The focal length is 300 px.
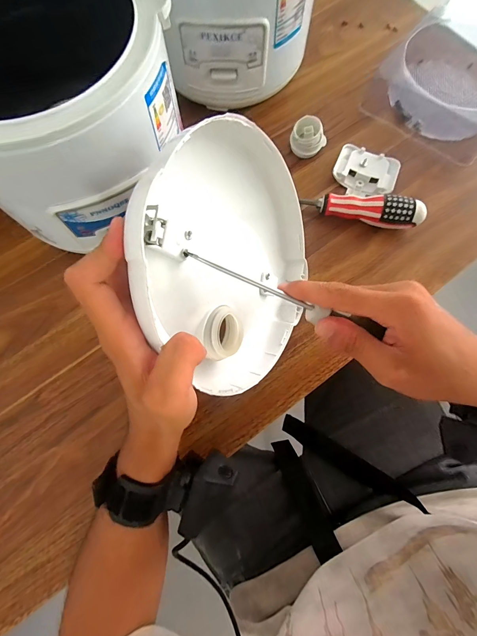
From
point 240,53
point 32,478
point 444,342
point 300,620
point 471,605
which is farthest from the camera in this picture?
point 240,53

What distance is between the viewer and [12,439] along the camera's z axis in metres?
0.308

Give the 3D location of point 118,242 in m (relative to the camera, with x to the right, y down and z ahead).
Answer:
(-0.066, -0.042, 0.166)

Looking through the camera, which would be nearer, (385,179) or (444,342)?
(444,342)

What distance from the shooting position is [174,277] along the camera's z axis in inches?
8.24

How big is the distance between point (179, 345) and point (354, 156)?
0.362m

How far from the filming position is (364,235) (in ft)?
1.205

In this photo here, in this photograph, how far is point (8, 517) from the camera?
293mm

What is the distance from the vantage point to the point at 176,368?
0.169 m

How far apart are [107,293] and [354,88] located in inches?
18.55

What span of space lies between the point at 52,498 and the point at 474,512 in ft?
1.616

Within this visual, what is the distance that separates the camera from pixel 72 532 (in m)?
0.290

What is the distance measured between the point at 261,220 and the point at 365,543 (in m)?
0.352

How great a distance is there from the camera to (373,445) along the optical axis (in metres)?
0.447

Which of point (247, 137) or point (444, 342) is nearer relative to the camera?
point (444, 342)

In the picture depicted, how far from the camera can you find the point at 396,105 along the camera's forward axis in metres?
0.420

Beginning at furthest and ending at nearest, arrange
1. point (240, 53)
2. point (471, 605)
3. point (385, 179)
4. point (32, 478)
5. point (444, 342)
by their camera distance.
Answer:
point (385, 179) → point (240, 53) → point (32, 478) → point (471, 605) → point (444, 342)

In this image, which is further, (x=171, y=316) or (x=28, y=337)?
(x=28, y=337)

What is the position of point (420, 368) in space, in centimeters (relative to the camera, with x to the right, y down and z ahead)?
(11.5, 3.2, 19.2)

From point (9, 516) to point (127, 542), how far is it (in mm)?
154

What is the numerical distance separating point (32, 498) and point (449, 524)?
1.332 feet

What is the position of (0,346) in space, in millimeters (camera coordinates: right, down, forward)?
(-268, 32, 341)

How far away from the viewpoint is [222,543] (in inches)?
16.85
